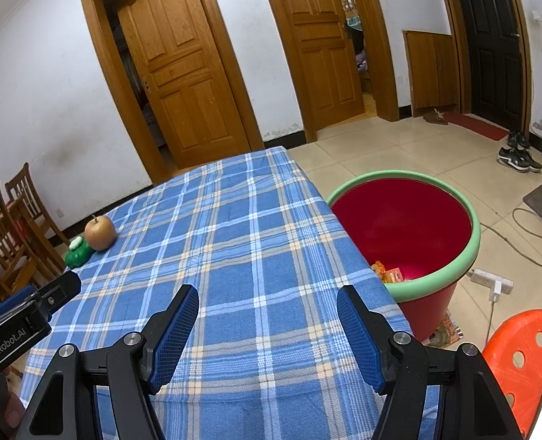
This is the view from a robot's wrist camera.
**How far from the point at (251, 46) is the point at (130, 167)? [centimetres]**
approx. 134.8 centimetres

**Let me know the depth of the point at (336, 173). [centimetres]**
approx. 150.8 centimetres

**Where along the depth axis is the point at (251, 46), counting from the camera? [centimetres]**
approx. 148.1 centimetres

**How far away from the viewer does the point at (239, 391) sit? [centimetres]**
approx. 16.8 centimetres

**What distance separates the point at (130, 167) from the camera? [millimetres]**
approx. 1791 millimetres

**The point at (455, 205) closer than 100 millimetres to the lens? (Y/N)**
N

